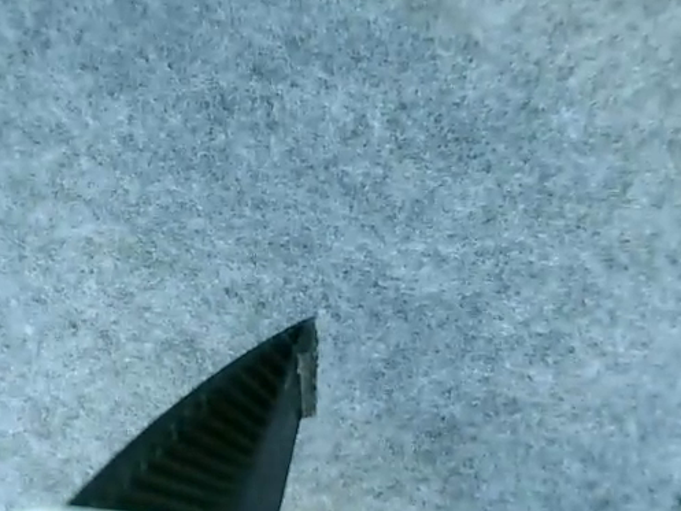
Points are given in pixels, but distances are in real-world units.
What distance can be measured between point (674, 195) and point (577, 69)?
0.124ft

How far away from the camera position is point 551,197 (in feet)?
0.490

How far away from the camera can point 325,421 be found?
0.582ft

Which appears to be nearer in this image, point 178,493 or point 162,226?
point 178,493

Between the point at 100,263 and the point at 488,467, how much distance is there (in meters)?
0.122

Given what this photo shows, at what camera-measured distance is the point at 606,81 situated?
0.139 m

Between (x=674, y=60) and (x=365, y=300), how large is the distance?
91mm

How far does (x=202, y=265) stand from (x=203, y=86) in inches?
1.82

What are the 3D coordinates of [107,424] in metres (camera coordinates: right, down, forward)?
(-0.070, 0.051, 0.187)

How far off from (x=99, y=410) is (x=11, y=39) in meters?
0.105

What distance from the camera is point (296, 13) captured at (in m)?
0.143

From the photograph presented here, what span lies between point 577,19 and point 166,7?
93mm

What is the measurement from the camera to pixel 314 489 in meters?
0.185

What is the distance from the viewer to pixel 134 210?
0.164 m

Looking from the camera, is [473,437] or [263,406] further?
[473,437]

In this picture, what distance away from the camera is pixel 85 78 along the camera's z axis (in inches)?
6.07

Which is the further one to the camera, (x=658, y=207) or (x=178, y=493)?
(x=658, y=207)

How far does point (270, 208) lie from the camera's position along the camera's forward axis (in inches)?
6.27

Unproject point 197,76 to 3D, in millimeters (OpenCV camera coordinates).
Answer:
(-34, -43, 151)

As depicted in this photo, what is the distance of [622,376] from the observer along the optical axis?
6.36 inches

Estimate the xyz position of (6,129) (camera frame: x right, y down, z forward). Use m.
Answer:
(-0.086, -0.033, 0.161)
